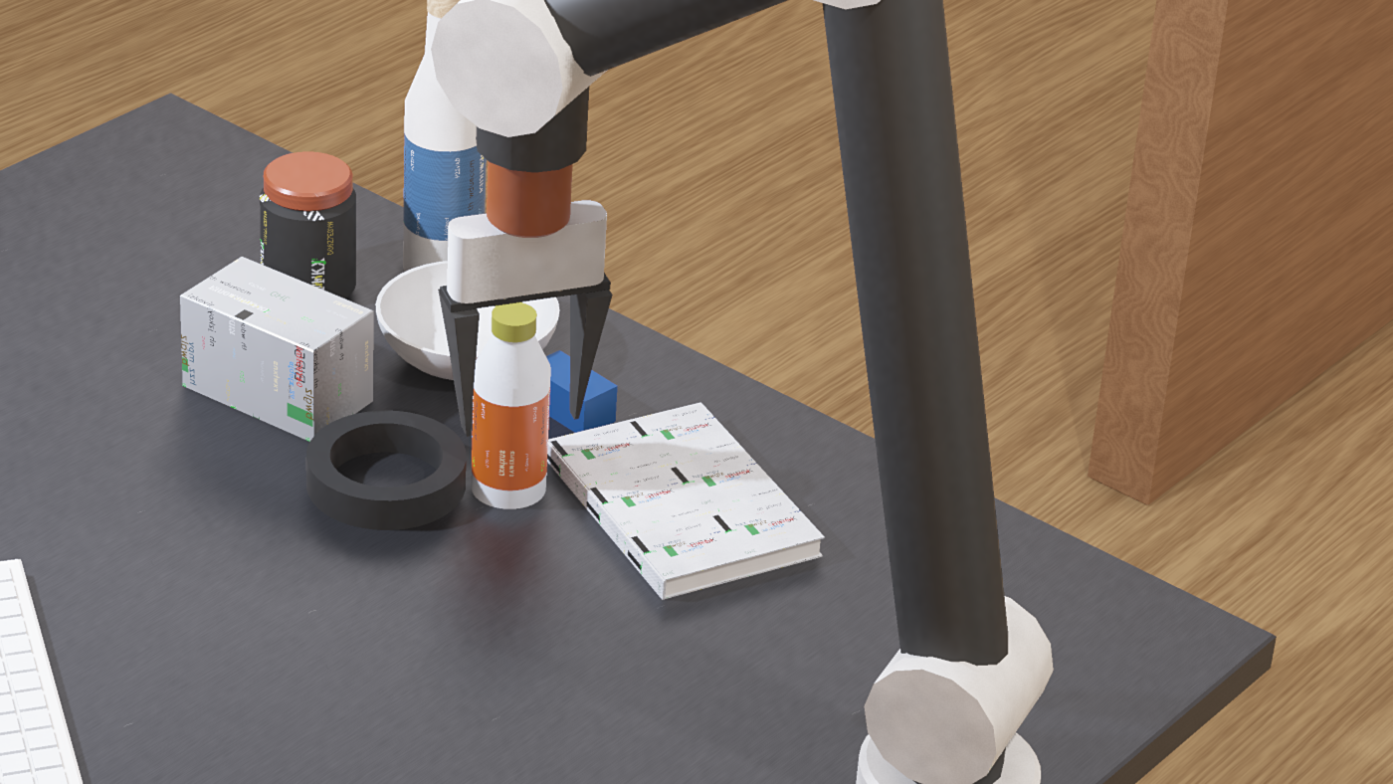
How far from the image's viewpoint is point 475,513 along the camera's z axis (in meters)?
2.301

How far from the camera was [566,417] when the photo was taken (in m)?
2.390

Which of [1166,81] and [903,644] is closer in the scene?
[903,644]

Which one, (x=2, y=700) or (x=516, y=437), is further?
(x=516, y=437)

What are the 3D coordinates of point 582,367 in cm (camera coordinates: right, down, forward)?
(-6.8, -1.5, 206.3)

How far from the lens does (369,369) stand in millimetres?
2387

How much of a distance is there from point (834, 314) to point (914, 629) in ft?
6.272

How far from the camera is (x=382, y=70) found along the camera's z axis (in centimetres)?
430.4

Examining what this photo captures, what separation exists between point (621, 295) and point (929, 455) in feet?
6.522

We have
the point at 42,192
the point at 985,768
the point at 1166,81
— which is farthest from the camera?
the point at 1166,81

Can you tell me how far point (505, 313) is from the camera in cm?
225.2

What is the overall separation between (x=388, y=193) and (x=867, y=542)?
6.053ft

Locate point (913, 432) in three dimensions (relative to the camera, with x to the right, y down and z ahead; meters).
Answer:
(0.121, 0.022, 1.911)

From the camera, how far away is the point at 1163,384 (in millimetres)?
3512

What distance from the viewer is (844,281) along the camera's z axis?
394.2 centimetres

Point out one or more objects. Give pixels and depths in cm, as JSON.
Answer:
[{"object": "box", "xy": [277, 347], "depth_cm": 233.6}, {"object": "book", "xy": [684, 499], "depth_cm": 230.0}]

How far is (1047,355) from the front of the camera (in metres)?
3.832

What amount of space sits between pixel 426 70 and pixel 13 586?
51.3 cm
